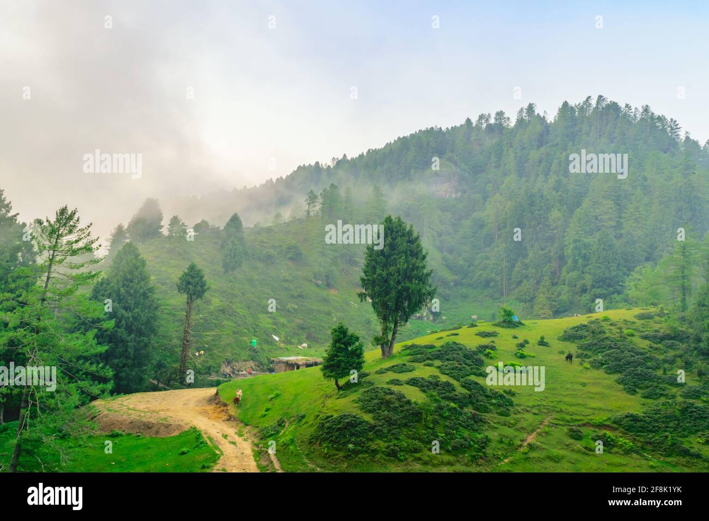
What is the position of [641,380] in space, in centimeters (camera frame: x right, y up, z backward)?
(2913, -1217, -3994)

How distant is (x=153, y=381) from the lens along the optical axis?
2447 inches

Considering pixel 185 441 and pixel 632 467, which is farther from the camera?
pixel 185 441

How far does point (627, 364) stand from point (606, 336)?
8.83m

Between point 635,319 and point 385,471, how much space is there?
52775 mm

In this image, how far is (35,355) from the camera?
25.9 meters

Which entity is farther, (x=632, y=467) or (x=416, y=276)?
(x=416, y=276)

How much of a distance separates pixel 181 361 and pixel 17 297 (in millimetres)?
32367

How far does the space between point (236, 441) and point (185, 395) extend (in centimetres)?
2177

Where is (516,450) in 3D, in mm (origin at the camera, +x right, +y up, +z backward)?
(11678, -13720, -28281)

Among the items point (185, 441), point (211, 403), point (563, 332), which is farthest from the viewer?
point (563, 332)

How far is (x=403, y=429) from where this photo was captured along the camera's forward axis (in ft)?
94.7

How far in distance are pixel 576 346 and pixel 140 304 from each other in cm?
6305

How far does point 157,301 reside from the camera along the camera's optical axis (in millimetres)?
68125

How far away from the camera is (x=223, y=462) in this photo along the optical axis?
28641 mm

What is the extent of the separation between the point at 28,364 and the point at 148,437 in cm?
1475

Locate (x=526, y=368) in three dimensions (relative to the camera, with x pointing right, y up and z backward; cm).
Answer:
(1910, -1196, -4362)

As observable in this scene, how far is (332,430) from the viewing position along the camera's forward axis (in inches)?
1146

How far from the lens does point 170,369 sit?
62.4 m

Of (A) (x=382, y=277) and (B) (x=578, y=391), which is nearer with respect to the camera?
(B) (x=578, y=391)

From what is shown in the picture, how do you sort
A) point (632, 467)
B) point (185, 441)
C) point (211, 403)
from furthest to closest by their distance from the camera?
1. point (211, 403)
2. point (185, 441)
3. point (632, 467)

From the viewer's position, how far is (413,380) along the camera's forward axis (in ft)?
121
